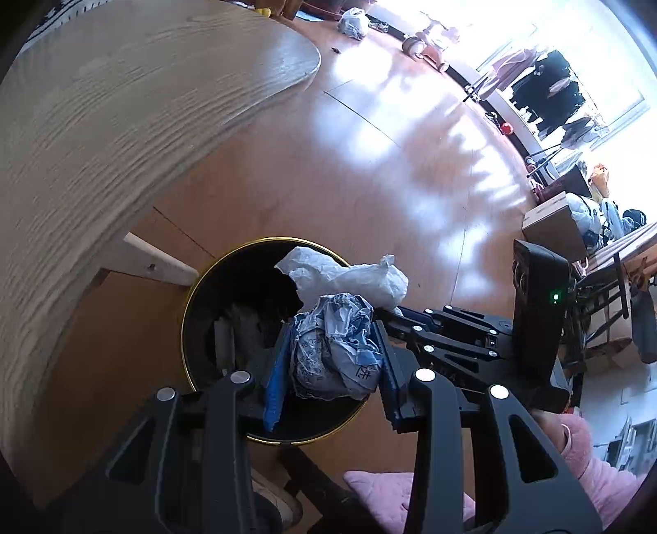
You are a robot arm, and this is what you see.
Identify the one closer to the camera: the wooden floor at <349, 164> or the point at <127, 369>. The point at <127, 369>
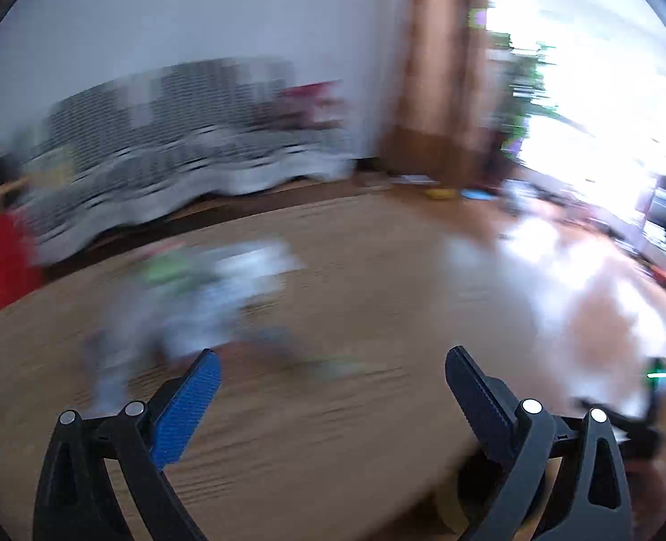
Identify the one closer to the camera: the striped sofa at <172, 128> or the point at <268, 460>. The point at <268, 460>
